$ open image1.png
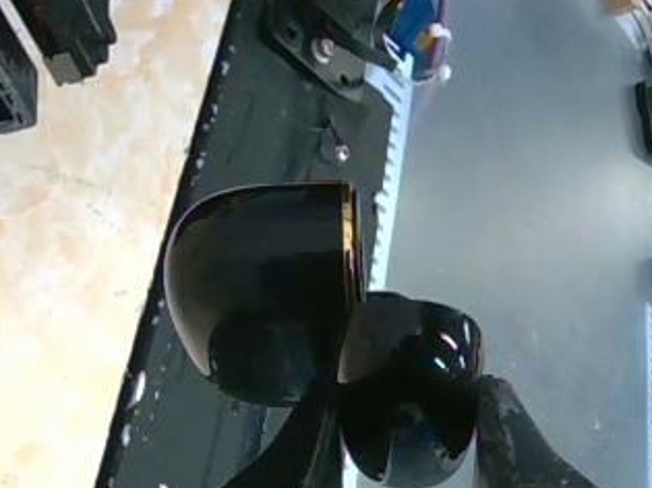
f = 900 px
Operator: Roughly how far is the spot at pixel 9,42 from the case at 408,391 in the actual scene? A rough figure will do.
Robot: 15 cm
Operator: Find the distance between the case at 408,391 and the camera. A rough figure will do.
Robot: 12 cm
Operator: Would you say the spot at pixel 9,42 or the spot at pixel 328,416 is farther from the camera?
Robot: The spot at pixel 9,42
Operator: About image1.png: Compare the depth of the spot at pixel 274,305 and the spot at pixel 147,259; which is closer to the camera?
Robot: The spot at pixel 274,305
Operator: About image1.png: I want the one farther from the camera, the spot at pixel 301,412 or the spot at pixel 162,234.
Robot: The spot at pixel 162,234
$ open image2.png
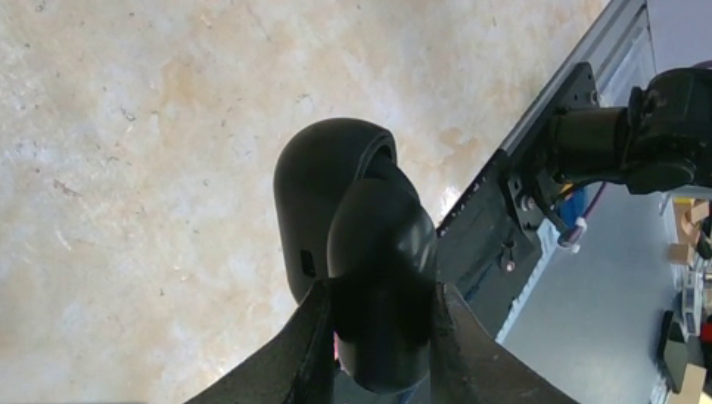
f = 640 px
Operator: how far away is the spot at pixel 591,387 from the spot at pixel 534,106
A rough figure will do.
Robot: 32 cm
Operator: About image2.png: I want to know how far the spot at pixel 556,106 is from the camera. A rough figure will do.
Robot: 56 cm
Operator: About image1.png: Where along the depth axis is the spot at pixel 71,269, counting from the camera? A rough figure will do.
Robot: 33 cm
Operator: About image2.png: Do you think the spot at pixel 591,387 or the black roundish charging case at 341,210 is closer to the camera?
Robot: The black roundish charging case at 341,210
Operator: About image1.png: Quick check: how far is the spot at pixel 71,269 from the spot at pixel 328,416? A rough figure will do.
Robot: 23 cm
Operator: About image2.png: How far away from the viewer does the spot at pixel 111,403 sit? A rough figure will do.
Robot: 26 cm
